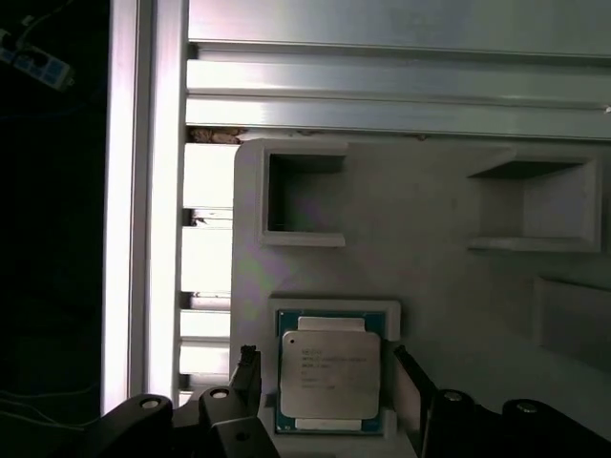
**Question:** Now find how far the surface at (132, 399) is from the surface at (433, 23).
1. 29.7 cm
2. 19.9 cm
**Answer:** 2.

**Question:** Range to the surface at (433, 23)?
1. 18.0 cm
2. 33.2 cm
3. 9.8 cm
4. 61.2 cm
**Answer:** 1.

**Question:** Distance from the surface at (404, 247) to the surface at (302, 387)?
1. 4.0 cm
2. 1.1 cm
3. 2.1 cm
4. 7.7 cm
**Answer:** 4.

**Question:** Which sits closer to the camera, the surface at (210, 314) or the surface at (132, 399), in this frame?
1. the surface at (210, 314)
2. the surface at (132, 399)
**Answer:** 2.

**Question:** Tell me the distance between the camera and the surface at (302, 387).
1. 8.6 cm
2. 16.0 cm
3. 4.6 cm
4. 29.8 cm
**Answer:** 2.

**Question:** Could you estimate how far the surface at (146, 307) is from the camera?
1. 49.7 cm
2. 30.1 cm
3. 18.3 cm
**Answer:** 3.

**Question:** From this vantage point, how far off is the surface at (525, 286)?
1. 17.5 cm
2. 61.1 cm
3. 32.7 cm
**Answer:** 1.

